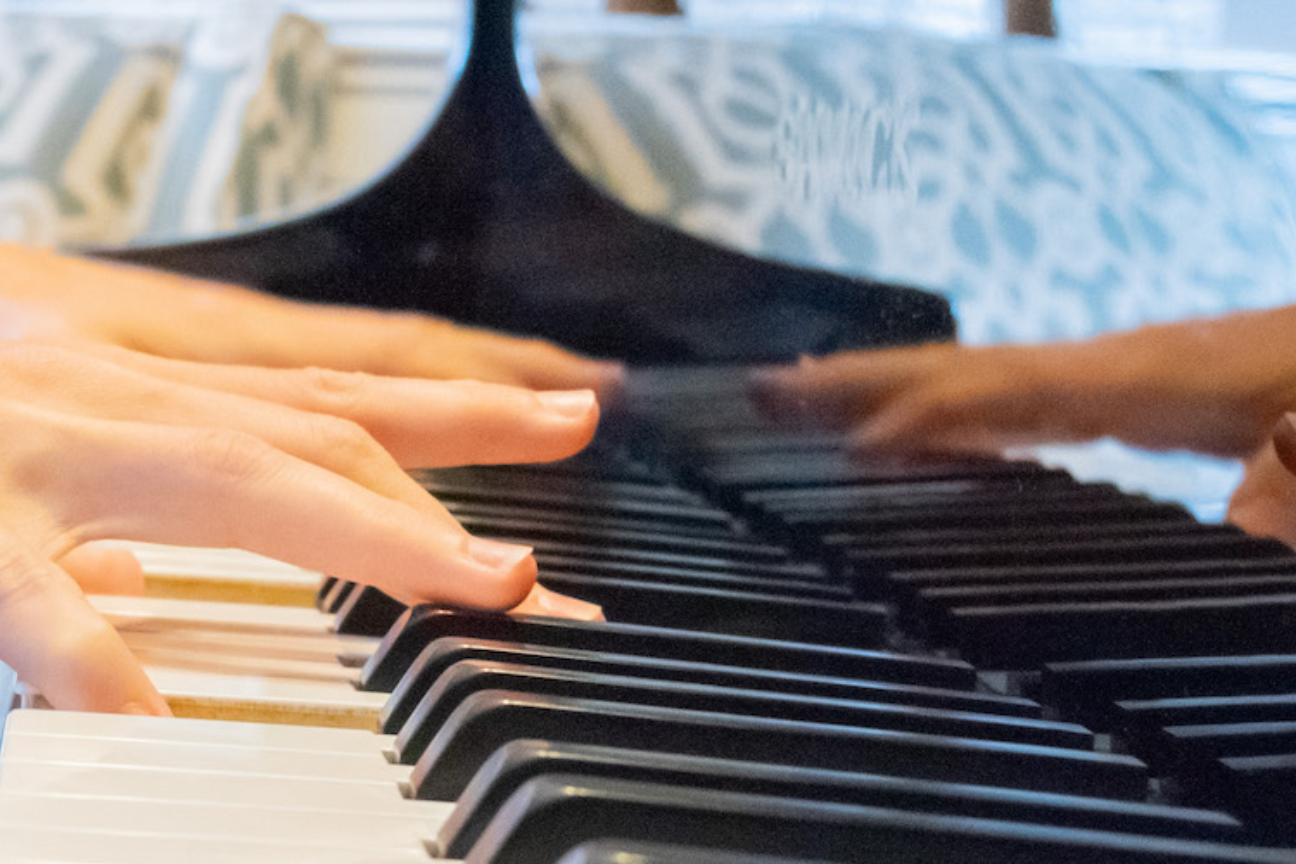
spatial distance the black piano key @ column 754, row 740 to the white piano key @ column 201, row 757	7.0 cm
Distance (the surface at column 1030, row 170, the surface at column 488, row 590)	13.5 cm
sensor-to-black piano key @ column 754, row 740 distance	29.7 cm
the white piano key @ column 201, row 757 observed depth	30.5 cm
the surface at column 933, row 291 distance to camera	44.3 cm
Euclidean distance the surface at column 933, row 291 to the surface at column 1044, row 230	3.1 cm
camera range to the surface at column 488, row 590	36.1 cm
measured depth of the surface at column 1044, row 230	41.6 cm
